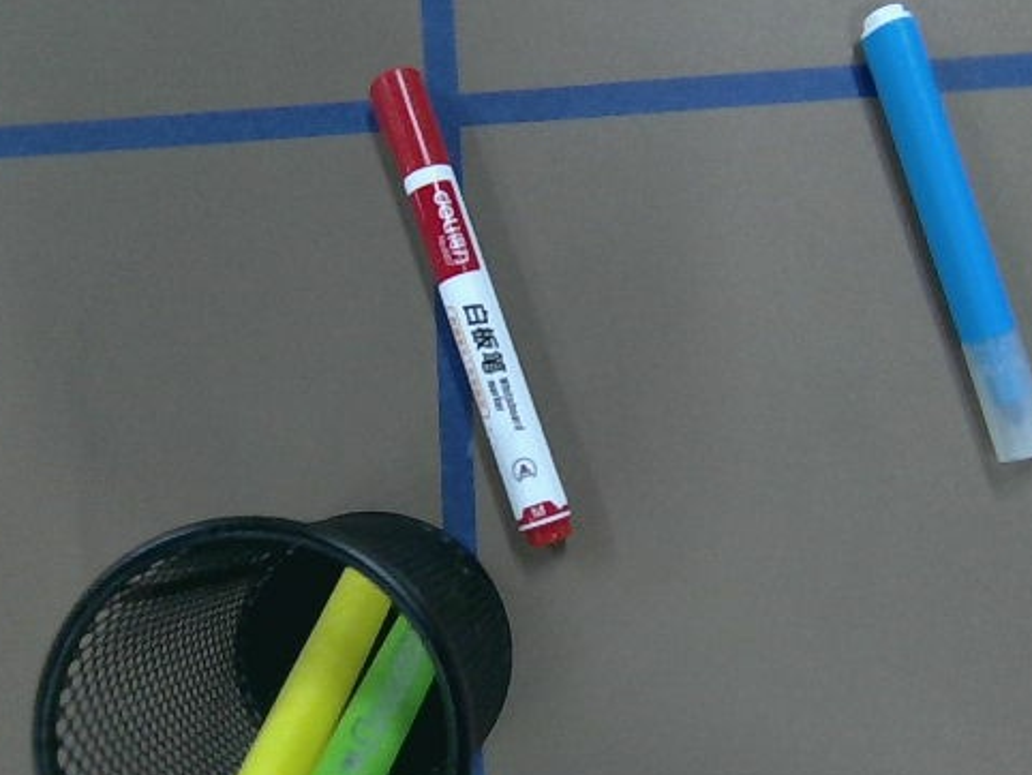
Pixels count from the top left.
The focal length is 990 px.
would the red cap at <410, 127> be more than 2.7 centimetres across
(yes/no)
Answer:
No.
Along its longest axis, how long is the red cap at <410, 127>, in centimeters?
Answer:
3
